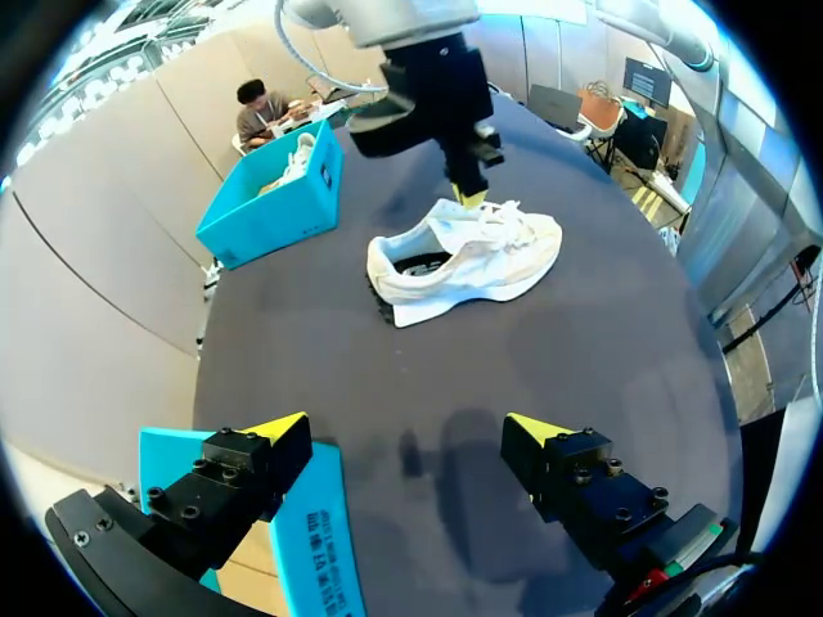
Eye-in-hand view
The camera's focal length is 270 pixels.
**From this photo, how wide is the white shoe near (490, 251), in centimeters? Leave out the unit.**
12.9

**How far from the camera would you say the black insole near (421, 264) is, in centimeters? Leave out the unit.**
36.8

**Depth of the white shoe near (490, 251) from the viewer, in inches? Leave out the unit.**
11.9

